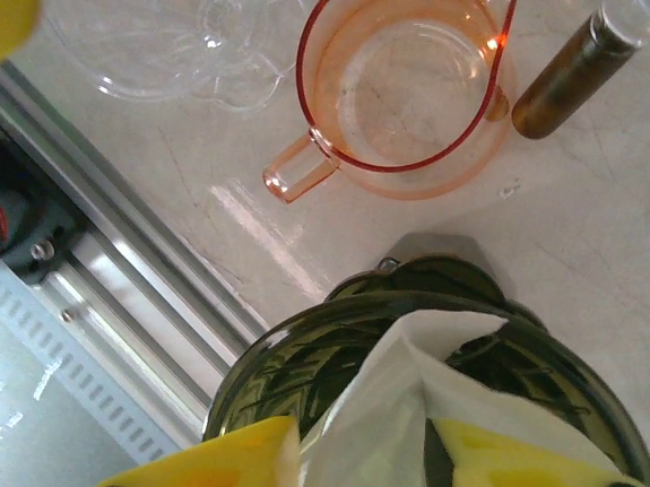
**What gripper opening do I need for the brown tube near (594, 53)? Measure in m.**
The brown tube near (594, 53) is approximately 0.020 m in width.

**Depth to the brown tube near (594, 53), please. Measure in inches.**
In camera coordinates, the brown tube near (594, 53) has a depth of 5.9 in.

